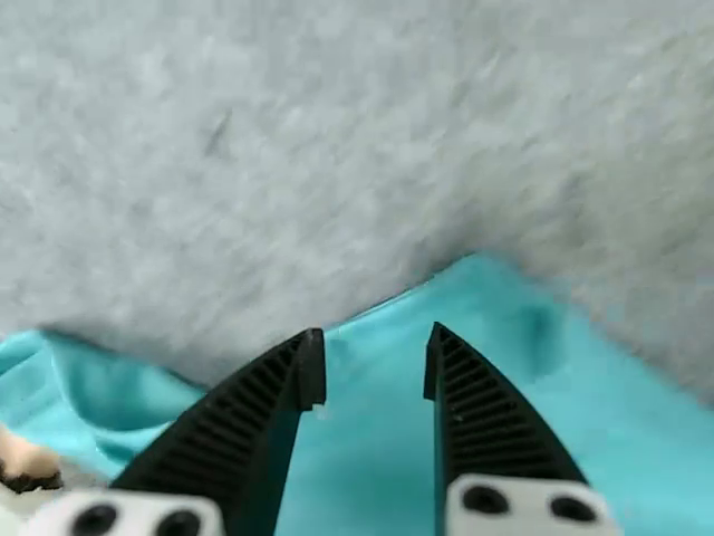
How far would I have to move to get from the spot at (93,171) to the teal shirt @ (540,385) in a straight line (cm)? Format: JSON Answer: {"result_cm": 16.6}
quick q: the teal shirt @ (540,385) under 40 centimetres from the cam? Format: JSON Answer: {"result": true}
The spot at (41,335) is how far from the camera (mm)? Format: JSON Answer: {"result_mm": 195}
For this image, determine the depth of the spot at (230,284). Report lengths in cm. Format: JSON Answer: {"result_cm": 17.8}
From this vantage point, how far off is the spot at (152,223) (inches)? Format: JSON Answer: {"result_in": 6.6}
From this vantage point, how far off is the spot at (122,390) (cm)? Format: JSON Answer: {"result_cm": 20.1}
